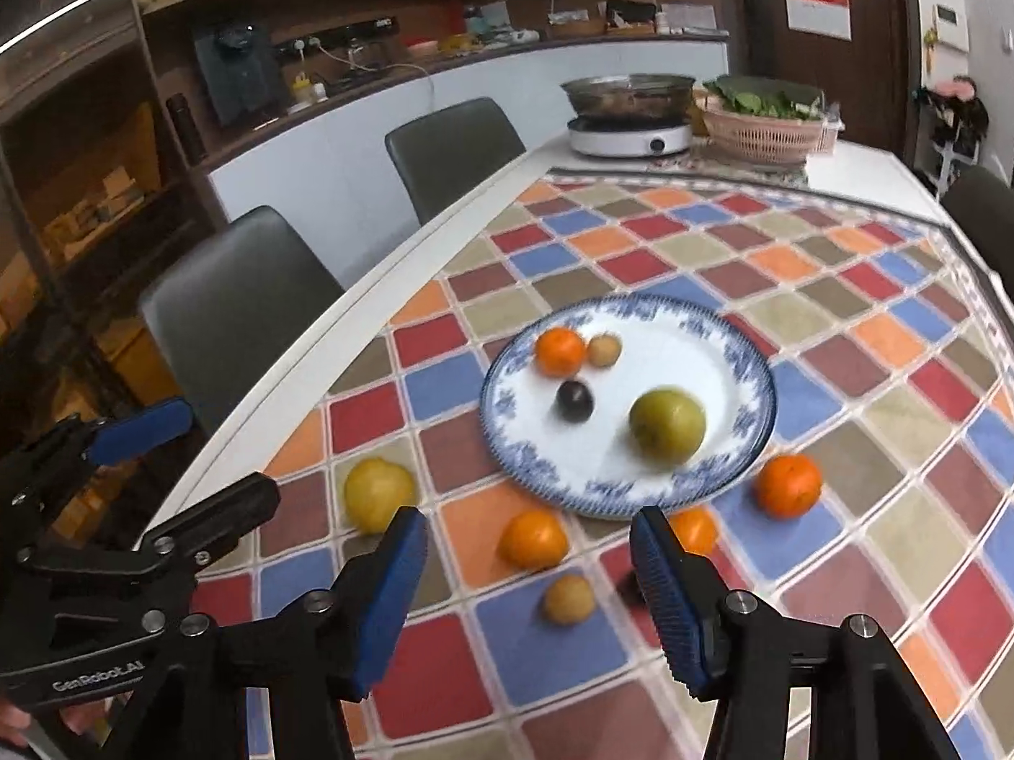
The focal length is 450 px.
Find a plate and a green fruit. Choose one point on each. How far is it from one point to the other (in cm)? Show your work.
Plate: at (587, 467), depth ≈ 28.2 cm
Green fruit: at (667, 421), depth ≈ 24.8 cm
Offset in the image plane ≈ 5.2 cm
Depth offset = 28.2 − 24.8 = 3.4 cm
Total distance = √(offset in the image plane² + depth offset²) = √(5.2² + 3.4²) = 6.2 cm
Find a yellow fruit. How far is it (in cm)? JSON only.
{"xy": [379, 486], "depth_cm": 25.7}
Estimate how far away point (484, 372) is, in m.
0.38
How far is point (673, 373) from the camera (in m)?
0.33
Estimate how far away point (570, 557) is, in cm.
24.8
